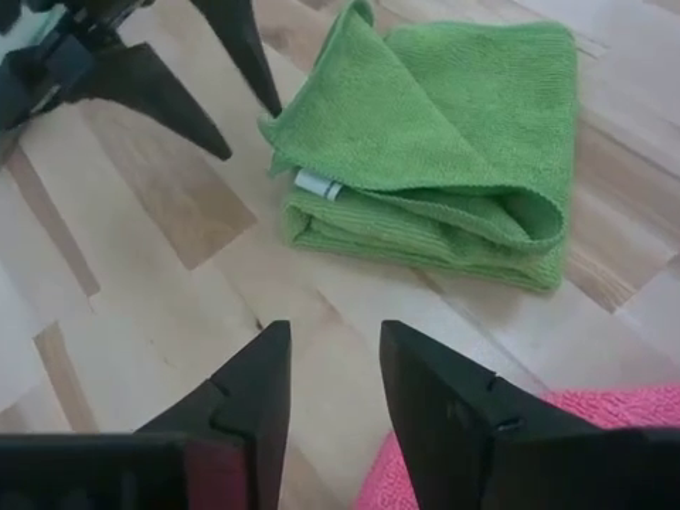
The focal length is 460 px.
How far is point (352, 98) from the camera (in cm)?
22.0
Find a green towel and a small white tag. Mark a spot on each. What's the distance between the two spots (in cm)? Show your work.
Green towel: at (427, 119), depth ≈ 22.2 cm
Small white tag: at (316, 184), depth ≈ 20.7 cm
Offset across the image ≈ 6.4 cm
Depth offset = 22.2 - 20.7 = 1.5 cm
Total distance = sqrt(offset across the image^2 + depth offset^2) = sqrt(6.4^2 + 1.5^2) = 6.6 cm
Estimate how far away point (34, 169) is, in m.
0.303
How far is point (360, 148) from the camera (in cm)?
21.3
